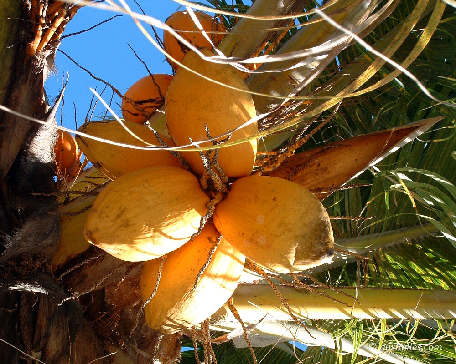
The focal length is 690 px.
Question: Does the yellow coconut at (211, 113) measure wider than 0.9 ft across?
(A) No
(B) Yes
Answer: A

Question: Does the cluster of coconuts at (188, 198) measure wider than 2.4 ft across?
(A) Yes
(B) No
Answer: B

